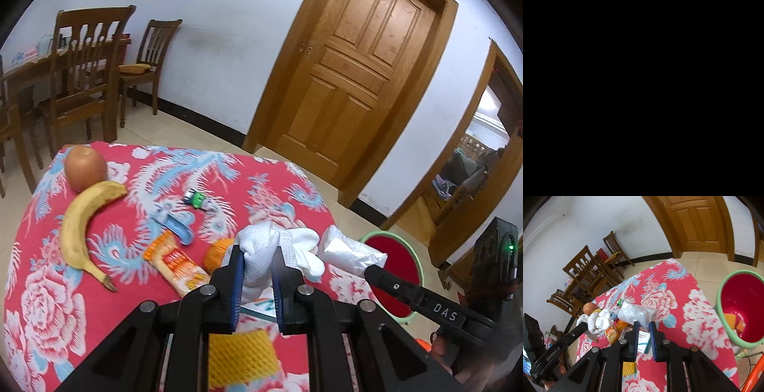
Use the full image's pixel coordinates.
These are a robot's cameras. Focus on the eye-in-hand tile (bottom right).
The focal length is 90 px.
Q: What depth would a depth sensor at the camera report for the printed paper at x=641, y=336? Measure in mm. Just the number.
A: 204
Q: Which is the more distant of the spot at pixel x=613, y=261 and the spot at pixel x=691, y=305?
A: spot at pixel x=613, y=261
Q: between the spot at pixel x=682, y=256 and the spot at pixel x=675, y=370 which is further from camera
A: spot at pixel x=682, y=256
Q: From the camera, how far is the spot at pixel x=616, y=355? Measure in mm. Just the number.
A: 60
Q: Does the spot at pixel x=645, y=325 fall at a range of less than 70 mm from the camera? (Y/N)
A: N
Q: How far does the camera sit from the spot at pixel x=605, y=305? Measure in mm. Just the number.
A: 408
